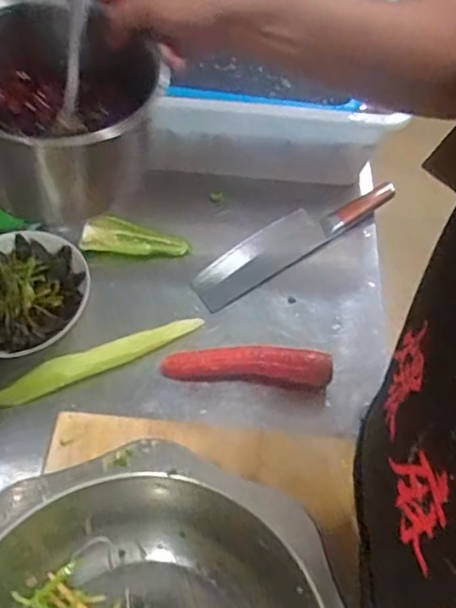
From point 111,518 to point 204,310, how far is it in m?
0.281

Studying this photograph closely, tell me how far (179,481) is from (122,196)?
16.11 inches

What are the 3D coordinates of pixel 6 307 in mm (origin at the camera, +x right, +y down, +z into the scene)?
(-257, 3, 707)

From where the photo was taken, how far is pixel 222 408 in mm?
682

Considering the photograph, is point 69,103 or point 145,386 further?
point 145,386

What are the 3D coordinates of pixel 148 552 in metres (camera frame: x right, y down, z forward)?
(-0.073, 0.228, 0.576)

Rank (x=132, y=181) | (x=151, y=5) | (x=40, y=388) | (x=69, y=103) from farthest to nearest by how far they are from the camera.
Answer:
(x=132, y=181) → (x=40, y=388) → (x=69, y=103) → (x=151, y=5)

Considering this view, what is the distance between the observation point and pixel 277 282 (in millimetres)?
779

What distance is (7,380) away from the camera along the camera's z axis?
678 mm

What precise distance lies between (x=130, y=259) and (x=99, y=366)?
6.23 inches

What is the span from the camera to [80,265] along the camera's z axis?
74.9 centimetres

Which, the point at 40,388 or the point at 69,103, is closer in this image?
the point at 69,103

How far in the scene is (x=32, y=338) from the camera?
70.2 centimetres

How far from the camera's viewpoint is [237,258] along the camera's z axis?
0.795 meters

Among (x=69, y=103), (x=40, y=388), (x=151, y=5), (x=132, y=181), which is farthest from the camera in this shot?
(x=132, y=181)

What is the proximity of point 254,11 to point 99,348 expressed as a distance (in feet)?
1.340

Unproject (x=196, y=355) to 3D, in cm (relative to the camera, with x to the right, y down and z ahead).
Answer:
(-3.6, 5.7, 68.7)

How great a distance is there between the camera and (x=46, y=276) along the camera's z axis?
0.728 m

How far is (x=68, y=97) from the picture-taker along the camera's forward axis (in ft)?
1.706

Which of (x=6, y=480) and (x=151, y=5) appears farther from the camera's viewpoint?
(x=6, y=480)

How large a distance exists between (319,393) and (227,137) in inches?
13.59

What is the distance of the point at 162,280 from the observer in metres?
0.786

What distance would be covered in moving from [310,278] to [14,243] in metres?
0.372
